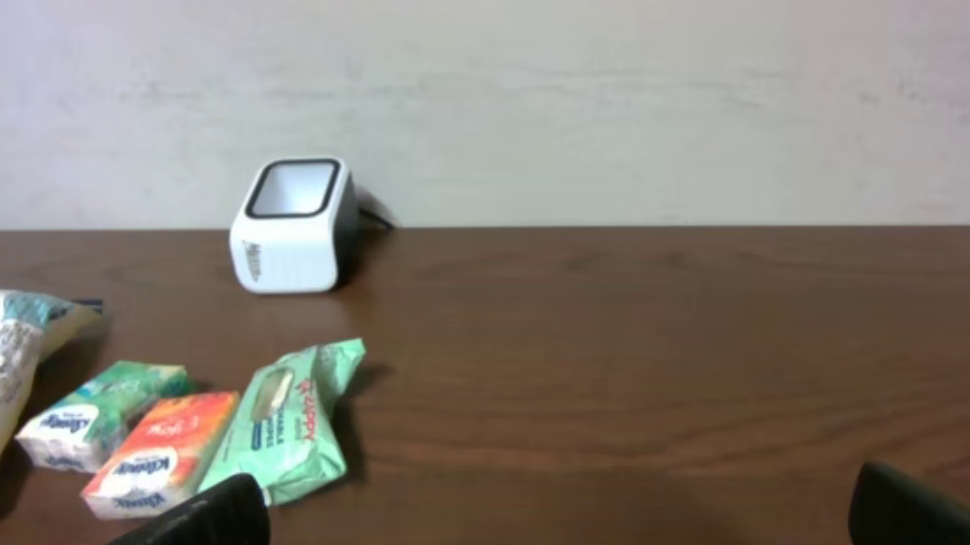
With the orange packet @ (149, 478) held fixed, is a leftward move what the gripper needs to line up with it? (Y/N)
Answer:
Y.
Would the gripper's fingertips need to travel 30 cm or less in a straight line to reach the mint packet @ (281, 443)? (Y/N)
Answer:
Y.
